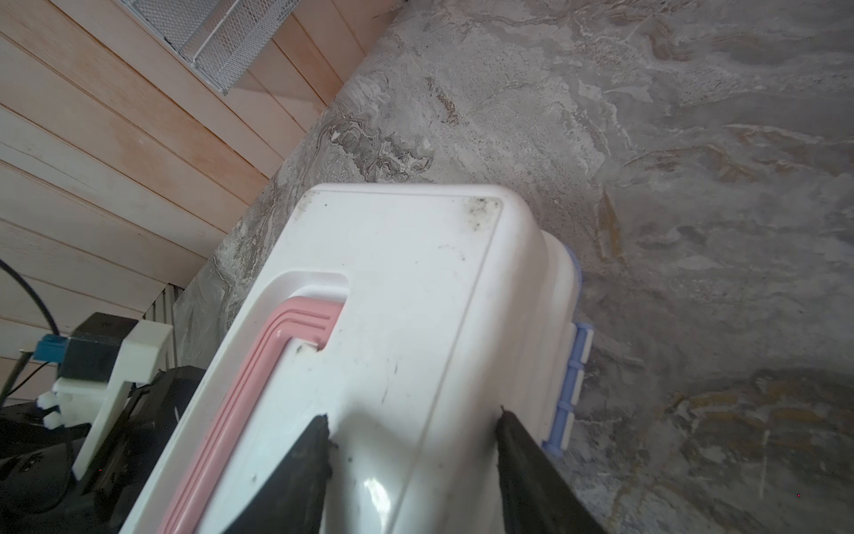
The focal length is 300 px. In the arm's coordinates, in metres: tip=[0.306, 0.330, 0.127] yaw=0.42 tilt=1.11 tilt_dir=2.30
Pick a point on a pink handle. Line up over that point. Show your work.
Pink handle: pixel (304, 317)
Going straight down, the gripper lands at: (403, 432)
Error right in the image ≈ -0.047 m
Error up in the image ≈ 0.043 m
Image right, in the arm's axes = (cos(yaw), sin(yaw)) = (cos(0.42), sin(0.42)) = (0.913, 0.408)
Image up, in the arm's axes = (-sin(yaw), cos(yaw)) = (-0.408, 0.913)
Move = error right × image right + error up × image up = -0.047 × (0.913, 0.408) + 0.043 × (-0.408, 0.913) = (-0.060, 0.020) m
New position = tip + move = (0.306, 0.330) + (-0.060, 0.020) = (0.246, 0.350) m
Distance to move = √((-0.060)² + 0.020²) = 0.063 m
Already lined up (within 0.02 m)? 0.063 ≥ 0.02, so no
